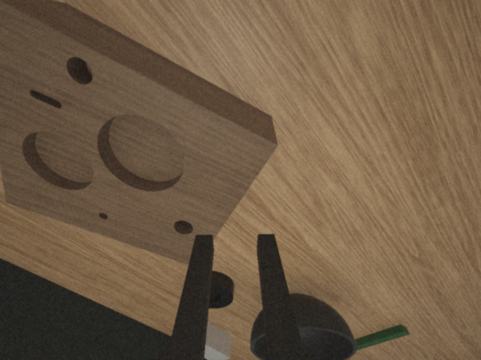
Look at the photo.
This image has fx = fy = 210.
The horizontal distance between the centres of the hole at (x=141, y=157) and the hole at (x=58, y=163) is 59 mm.
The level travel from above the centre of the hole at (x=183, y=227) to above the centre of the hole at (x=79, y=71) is 119 mm.
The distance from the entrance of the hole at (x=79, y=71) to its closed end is 15 mm.
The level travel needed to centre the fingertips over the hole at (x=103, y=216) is 110 mm.
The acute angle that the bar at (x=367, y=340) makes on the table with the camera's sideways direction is 52 degrees.
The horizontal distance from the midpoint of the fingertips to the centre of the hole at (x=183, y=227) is 55 mm.
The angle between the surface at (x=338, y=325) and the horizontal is 85 degrees.
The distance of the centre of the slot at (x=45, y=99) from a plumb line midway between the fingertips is 127 mm.
